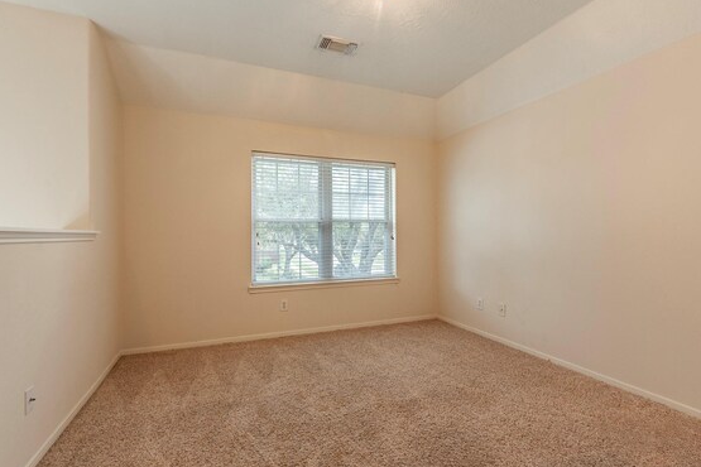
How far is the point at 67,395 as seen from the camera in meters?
1.75

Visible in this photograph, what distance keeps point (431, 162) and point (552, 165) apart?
1.57m

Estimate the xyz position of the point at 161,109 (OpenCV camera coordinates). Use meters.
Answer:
(-1.78, -1.16, 2.97)

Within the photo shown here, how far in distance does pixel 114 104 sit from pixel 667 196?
4095mm

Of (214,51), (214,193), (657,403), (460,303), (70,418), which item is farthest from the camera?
(460,303)

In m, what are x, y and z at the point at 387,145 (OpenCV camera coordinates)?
(0.43, -1.06, 3.94)

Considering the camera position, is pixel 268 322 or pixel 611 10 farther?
pixel 268 322

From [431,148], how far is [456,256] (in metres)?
1.42

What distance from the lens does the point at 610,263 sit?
2382 mm

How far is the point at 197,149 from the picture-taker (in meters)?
3.09

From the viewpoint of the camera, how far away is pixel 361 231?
3868 millimetres

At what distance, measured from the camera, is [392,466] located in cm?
147

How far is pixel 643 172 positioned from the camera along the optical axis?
2.21 metres

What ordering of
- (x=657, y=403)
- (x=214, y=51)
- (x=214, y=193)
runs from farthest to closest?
(x=214, y=193) > (x=214, y=51) > (x=657, y=403)

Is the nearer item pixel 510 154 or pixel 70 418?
pixel 70 418

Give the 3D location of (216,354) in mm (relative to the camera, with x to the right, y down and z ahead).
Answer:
(-1211, 1087, 2851)

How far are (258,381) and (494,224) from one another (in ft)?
8.72

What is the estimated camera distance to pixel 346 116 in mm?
3536

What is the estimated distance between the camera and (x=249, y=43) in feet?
8.36

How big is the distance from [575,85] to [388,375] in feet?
8.80

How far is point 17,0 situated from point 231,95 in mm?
1443

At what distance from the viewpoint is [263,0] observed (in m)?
2.11

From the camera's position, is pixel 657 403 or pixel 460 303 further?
pixel 460 303
